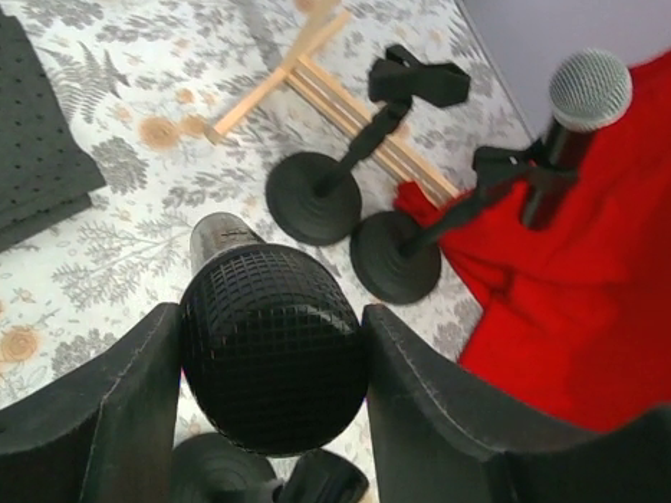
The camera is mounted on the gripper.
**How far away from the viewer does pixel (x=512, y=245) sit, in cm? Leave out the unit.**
69.4

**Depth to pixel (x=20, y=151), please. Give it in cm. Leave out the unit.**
53.6

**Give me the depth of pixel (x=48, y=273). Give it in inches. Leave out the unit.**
20.8

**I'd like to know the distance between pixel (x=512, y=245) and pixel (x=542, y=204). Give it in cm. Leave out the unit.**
13.7

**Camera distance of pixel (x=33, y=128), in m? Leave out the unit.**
0.550

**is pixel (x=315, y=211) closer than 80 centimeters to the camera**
Yes

